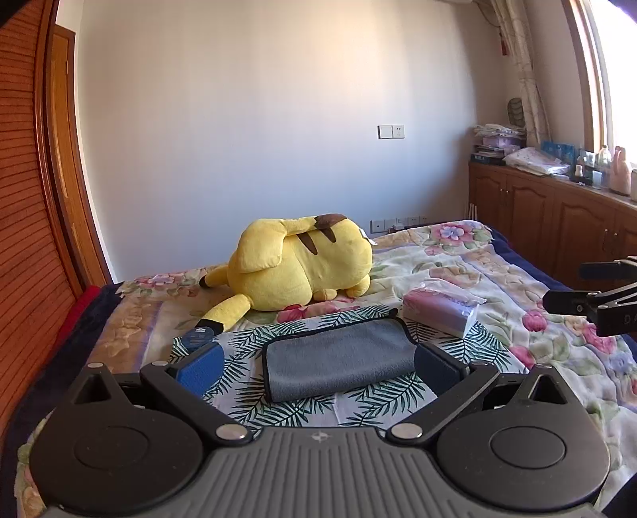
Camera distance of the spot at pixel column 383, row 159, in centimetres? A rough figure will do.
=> 160
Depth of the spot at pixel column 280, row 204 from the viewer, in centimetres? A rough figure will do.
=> 162
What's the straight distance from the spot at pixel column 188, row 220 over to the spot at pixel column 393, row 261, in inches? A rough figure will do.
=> 48
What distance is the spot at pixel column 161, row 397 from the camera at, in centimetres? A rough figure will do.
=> 7
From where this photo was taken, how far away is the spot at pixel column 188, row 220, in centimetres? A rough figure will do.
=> 155
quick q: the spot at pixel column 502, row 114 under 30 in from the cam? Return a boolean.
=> False
